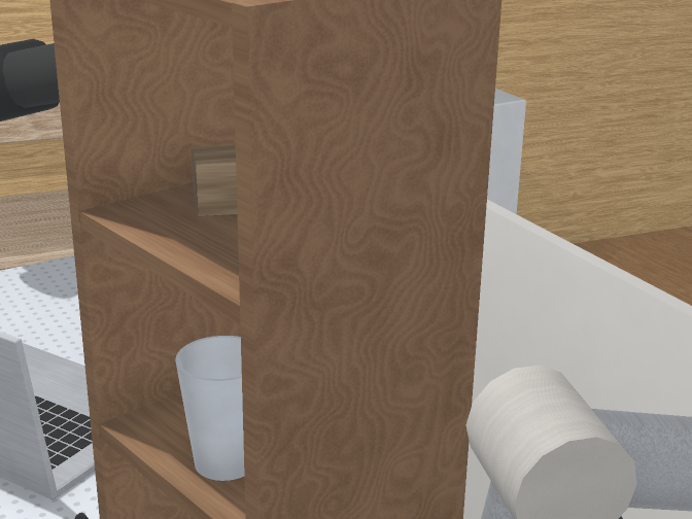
Checking: how far is the laptop at (3, 406) from my camera right now? (Unit: centimetres)
Answer:
115.1 centimetres
Estimate the distance that separates the laptop at (3, 406) and pixel (439, 48). (Unit: centimetres)
Answer:
66.0 centimetres
Is pixel (173, 223) at less than 60 centimetres from the camera? (Y/N)
Answer:
N
Looking at this photo, would you say the cup at (213, 405) is nearer to the camera than pixel (55, 95)? (Y/N)
Answer:
Y
checking depth order, pixel (355, 333) or pixel (40, 401) nearer the camera?
Answer:
pixel (355, 333)
Depth to pixel (439, 48), please. (Unit: centimetres)
Answer:
74.1 centimetres
I need to know: is pixel (76, 354) over 300 centimetres from the camera? (Y/N)
Answer:
N
Is pixel (212, 255) out past 190 centimetres from the camera? (Y/N)
Answer:
N
